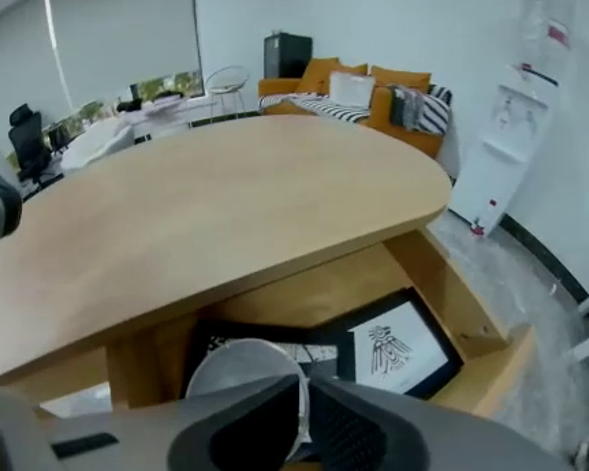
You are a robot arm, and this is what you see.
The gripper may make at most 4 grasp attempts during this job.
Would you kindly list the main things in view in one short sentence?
I can see a wooden table with an open drawer, black picture frames, a round white object by the gripper, an orange sofa with cushions, a water dispenser and some chairs.
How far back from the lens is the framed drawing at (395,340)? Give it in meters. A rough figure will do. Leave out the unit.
0.18
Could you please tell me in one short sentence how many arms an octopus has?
An octopus has eight arms.
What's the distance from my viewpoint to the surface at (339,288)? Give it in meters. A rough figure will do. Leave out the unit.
0.23
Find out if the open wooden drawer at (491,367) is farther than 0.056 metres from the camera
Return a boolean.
True
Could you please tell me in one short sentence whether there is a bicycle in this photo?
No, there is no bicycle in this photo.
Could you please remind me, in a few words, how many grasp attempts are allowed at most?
At most 4 attempts
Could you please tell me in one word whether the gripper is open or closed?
Closed
